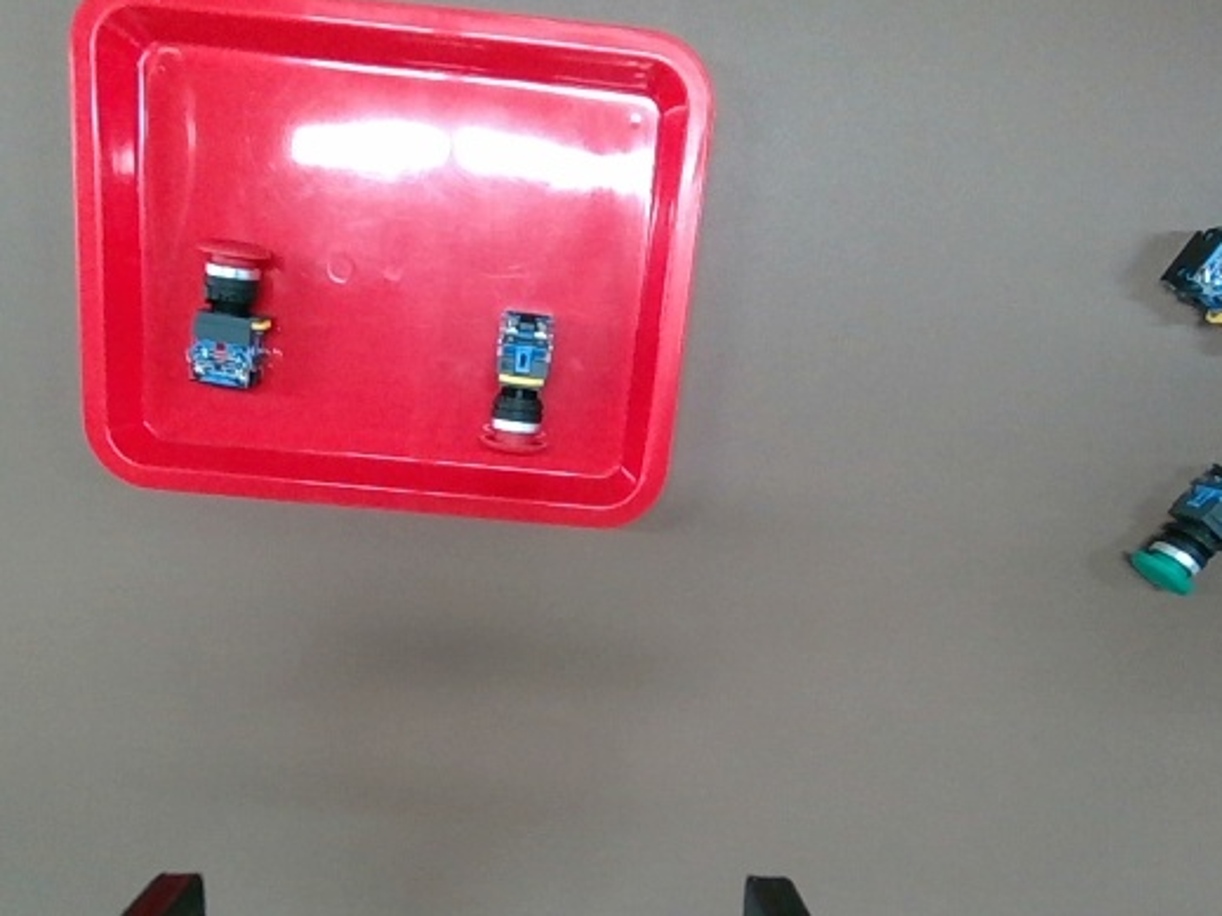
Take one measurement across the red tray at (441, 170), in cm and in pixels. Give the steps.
Physical span ≈ 33.0 cm
Edges: (78, 224), (689, 287)
Apparent span = √((689 - 78)² + (287 - 224)²) = 614 px
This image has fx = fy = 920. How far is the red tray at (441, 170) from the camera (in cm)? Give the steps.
Depth = focal length × physical span / apparent span = 920 × 33.0 / 614 = 49.4 cm
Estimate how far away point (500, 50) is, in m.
0.473
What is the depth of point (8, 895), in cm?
62.6
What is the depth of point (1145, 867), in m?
0.635
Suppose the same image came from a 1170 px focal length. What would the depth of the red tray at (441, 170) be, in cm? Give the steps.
Depth = focal length × physical span / apparent span = 1170 × 33.0 / 614 = 62.9 cm
